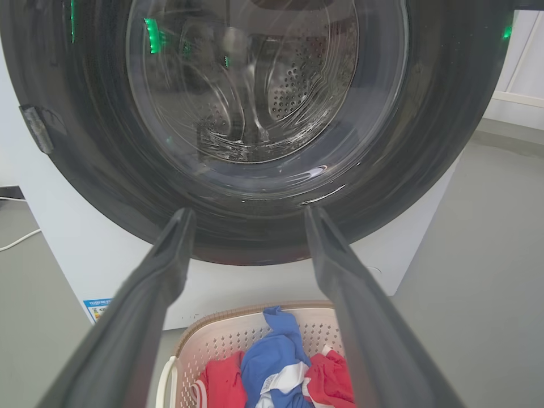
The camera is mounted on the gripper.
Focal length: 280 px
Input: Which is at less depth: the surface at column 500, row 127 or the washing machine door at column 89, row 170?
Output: the washing machine door at column 89, row 170
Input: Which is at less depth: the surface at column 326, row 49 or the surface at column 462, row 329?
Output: the surface at column 326, row 49
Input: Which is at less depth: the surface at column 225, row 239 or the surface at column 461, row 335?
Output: the surface at column 225, row 239
